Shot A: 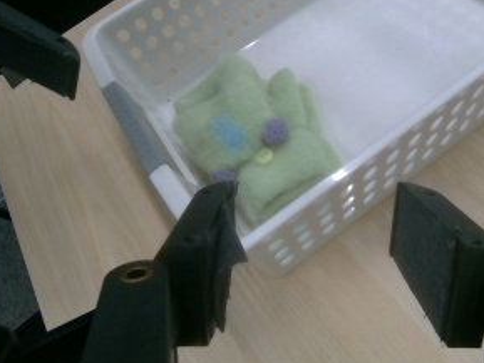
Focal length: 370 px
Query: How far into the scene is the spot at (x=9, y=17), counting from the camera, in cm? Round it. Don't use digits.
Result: Fifteen centimetres.
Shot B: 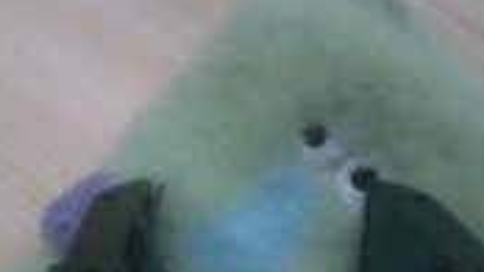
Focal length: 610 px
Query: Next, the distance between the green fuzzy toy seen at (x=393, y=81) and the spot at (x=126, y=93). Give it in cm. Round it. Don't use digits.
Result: Six centimetres.
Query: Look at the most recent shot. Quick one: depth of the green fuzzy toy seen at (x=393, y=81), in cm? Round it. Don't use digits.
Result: Twelve centimetres.
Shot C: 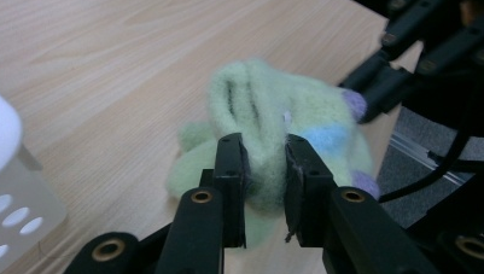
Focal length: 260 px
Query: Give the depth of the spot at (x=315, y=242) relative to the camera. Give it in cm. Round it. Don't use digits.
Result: Eight centimetres.
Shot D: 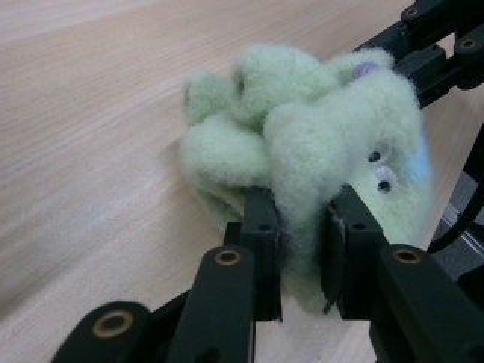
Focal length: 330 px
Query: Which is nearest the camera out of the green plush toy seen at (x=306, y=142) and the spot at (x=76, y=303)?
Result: The green plush toy seen at (x=306, y=142).
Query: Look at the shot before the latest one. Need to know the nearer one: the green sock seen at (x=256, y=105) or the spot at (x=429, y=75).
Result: The green sock seen at (x=256, y=105).
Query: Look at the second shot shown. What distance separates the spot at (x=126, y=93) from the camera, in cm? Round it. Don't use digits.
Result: Thirteen centimetres.
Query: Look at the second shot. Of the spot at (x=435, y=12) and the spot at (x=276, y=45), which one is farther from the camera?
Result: The spot at (x=435, y=12).
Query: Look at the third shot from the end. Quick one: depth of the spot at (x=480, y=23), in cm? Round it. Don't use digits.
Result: Fourteen centimetres.
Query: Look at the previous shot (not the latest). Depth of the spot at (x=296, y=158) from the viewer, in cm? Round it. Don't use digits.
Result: Eight centimetres.
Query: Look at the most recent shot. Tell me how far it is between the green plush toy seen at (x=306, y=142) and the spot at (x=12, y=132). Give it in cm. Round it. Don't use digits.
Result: Ten centimetres.
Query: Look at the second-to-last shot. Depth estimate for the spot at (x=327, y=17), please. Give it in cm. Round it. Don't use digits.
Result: Thirty-four centimetres.
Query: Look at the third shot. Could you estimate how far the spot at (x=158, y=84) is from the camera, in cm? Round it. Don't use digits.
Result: Twenty-one centimetres.
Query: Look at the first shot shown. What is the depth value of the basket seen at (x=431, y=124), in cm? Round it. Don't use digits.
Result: Seventeen centimetres.
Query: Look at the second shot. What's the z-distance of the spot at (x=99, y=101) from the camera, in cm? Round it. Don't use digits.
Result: Thirteen centimetres.
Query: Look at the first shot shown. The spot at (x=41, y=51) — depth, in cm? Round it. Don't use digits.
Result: Fifteen centimetres.
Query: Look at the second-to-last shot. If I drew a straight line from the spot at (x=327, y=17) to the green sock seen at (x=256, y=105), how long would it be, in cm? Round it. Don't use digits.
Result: Twenty-nine centimetres.
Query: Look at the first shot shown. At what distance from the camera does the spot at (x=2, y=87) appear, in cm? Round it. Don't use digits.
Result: Forty-two centimetres.
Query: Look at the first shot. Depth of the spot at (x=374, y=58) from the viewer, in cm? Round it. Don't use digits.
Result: Twenty-eight centimetres.
